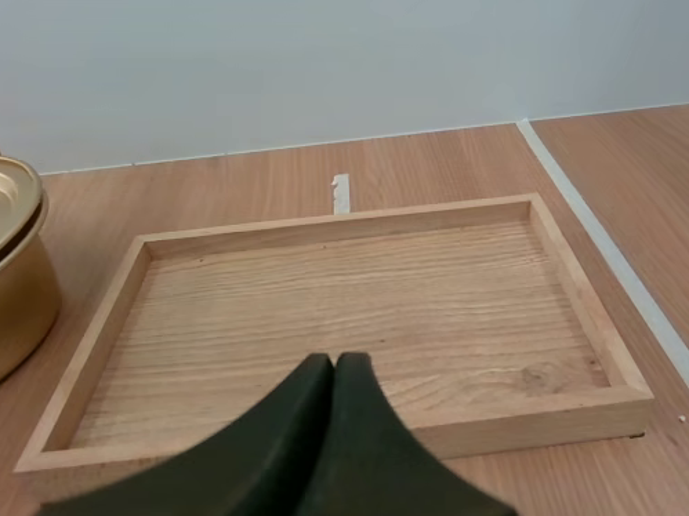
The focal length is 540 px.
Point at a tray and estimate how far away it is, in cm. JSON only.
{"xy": [474, 309], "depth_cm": 28.7}
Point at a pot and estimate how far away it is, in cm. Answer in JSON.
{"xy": [4, 287], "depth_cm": 25.9}
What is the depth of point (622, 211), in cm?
36.0
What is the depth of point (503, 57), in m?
0.440
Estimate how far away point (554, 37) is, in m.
0.434
